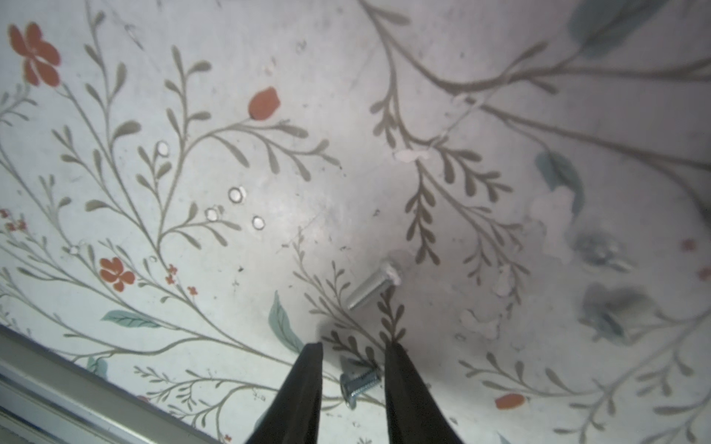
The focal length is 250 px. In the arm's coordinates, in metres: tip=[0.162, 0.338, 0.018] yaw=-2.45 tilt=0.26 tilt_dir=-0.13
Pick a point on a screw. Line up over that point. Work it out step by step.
Screw: pixel (360, 384)
Going straight down, the gripper lands at: (356, 348)
Offset right in the picture ≈ 0.002 m
Offset up in the picture ≈ -0.015 m
Picture right, in the arm's axes = (cos(yaw), sin(yaw)) = (cos(-2.45), sin(-2.45)) = (-0.770, -0.638)
Picture up, in the arm's axes = (-sin(yaw), cos(yaw)) = (0.638, -0.770)
Move = offset right × picture right + offset up × picture up = 0.002 × (-0.770, -0.638) + (-0.015) × (0.638, -0.770) = (-0.011, 0.010) m
Goal = tip + move = (0.162, 0.338) + (-0.011, 0.010) = (0.151, 0.348) m
Length of the move = √((-0.011)² + 0.010²) = 0.015 m
Lined up already (within 0.02 m)? 0.015 < 0.02, so yes
